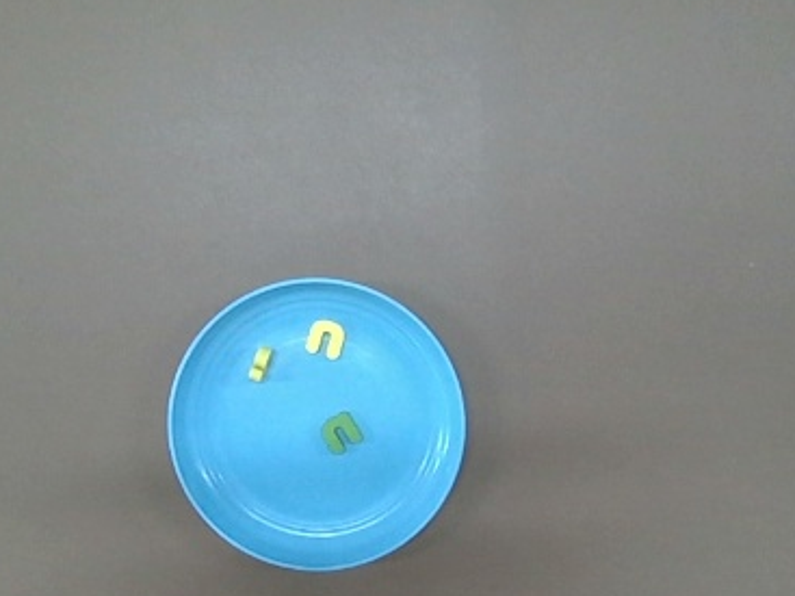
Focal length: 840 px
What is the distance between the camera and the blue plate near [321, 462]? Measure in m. 0.580
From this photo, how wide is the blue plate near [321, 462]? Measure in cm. 19.7
